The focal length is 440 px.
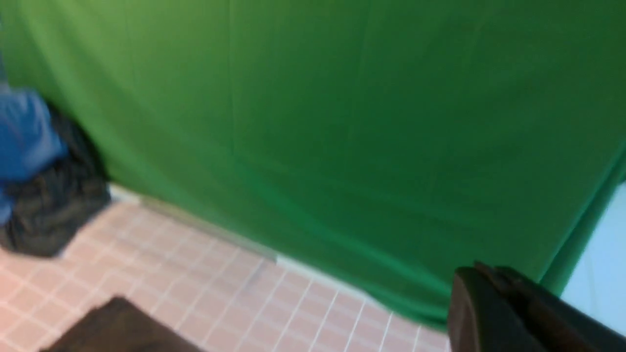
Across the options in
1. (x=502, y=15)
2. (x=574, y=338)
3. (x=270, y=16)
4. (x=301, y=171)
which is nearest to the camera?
(x=574, y=338)

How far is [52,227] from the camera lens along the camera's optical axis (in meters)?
0.786

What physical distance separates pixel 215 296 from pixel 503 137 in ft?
1.619

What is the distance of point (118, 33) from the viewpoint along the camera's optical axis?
68.7 centimetres

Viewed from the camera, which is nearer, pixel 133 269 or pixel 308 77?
pixel 308 77

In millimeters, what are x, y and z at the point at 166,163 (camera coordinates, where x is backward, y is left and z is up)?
(-784, 274, 37)

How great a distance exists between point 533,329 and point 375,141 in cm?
51.9

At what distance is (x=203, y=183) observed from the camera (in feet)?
2.538

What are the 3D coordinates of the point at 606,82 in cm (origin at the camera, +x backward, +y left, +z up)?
(-46.1, -29.5, 10.6)

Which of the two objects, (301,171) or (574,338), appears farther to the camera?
(301,171)

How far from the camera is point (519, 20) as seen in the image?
460 millimetres

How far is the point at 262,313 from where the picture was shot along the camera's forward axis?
0.707m

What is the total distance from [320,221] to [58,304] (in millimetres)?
412

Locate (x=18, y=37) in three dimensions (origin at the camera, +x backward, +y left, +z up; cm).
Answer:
(-77.4, 53.0, 25.7)

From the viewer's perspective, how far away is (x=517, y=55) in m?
0.479

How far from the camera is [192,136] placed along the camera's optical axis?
727 mm

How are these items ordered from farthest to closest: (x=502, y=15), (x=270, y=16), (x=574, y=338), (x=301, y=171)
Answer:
(x=301, y=171) > (x=270, y=16) > (x=502, y=15) > (x=574, y=338)

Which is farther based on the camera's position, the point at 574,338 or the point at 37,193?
the point at 37,193

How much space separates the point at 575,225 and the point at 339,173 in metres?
0.314

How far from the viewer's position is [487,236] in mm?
609

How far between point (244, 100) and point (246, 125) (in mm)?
41

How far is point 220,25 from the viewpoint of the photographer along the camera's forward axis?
1.981ft

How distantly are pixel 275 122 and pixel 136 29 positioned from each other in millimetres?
256
